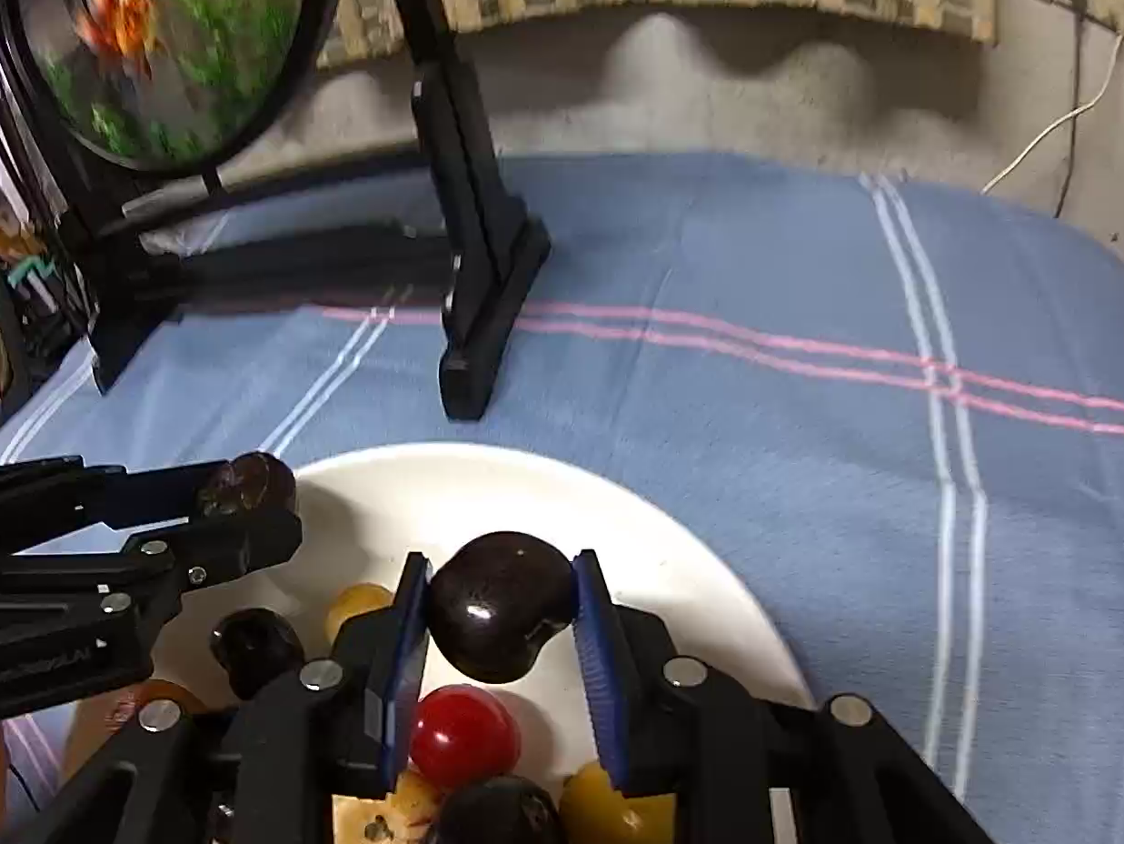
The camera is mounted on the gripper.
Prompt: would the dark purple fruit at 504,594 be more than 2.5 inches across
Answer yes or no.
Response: no

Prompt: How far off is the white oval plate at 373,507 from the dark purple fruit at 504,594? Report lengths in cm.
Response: 10.9 centimeters

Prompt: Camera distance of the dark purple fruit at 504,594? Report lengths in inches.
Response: 4.2 inches

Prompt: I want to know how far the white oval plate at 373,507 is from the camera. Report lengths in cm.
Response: 20.5 centimeters

